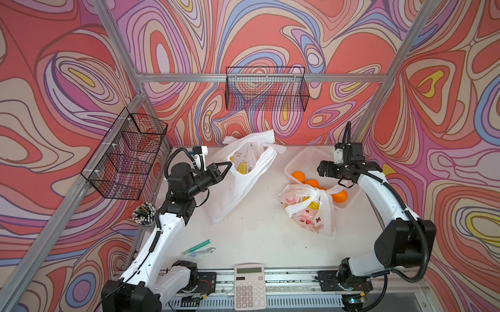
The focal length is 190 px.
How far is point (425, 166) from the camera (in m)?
0.725
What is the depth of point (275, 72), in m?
0.926
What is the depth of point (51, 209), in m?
0.536
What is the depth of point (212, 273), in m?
0.764
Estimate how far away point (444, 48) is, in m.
0.658
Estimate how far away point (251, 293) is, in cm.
71.1
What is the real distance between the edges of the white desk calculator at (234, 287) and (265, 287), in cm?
11.9
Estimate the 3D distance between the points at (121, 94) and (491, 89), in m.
1.267
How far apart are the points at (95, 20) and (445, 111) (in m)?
1.295
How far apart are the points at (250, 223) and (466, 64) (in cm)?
95.0
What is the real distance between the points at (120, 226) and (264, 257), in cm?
62.2
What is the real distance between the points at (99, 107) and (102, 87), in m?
0.081
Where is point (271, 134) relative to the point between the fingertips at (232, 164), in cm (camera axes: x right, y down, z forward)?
15.1, -12.2, 5.0
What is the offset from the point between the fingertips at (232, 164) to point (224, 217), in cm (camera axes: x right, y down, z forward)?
-4.8, 22.7, 11.5
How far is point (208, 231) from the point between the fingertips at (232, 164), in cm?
32.4
